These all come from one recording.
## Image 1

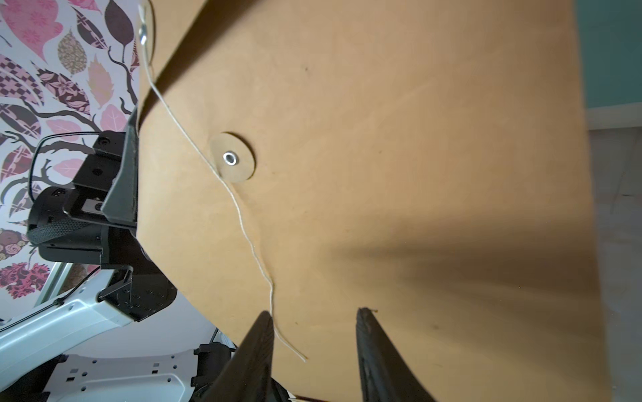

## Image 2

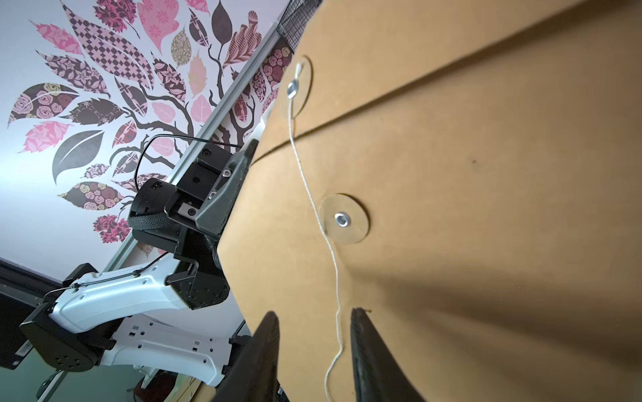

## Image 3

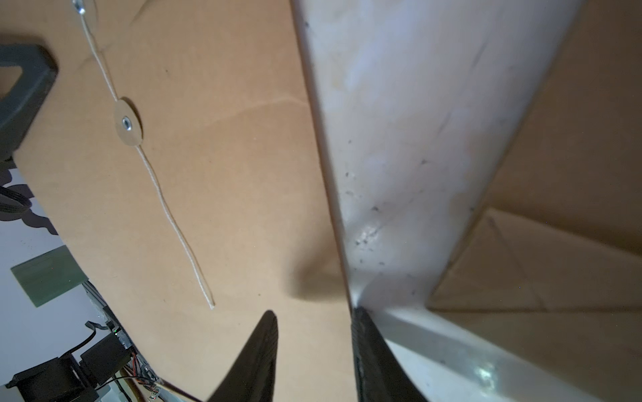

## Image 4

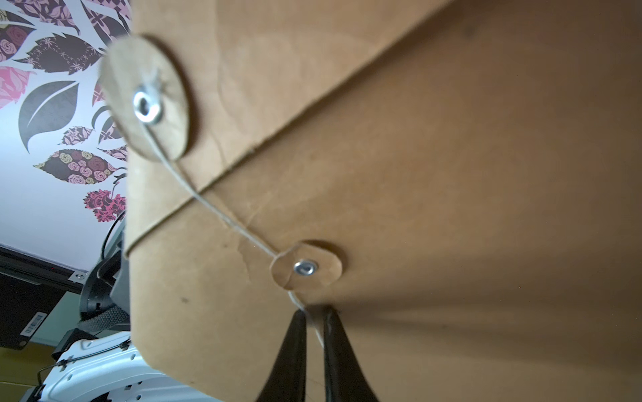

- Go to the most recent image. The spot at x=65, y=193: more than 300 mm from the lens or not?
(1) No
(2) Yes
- 2
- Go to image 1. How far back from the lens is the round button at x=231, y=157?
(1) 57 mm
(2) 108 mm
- 2
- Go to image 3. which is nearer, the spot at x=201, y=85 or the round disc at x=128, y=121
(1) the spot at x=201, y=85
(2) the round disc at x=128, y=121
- 1
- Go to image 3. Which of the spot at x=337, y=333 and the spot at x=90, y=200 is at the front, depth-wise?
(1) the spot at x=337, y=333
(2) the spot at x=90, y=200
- 1
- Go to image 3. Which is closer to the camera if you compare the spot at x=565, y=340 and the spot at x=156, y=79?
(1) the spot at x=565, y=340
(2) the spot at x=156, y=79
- 1
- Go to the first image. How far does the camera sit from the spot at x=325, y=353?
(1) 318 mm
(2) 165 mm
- 2
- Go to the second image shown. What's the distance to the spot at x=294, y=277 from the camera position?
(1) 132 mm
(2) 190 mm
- 1
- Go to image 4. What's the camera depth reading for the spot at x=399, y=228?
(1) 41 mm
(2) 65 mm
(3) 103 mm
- 2
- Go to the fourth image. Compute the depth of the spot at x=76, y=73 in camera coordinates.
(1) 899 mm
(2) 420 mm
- 2
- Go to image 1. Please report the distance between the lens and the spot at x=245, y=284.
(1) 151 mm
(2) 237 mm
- 1
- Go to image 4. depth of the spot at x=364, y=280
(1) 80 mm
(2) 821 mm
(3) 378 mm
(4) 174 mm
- 1
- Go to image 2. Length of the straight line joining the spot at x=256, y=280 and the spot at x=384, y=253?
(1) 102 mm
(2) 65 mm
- 1
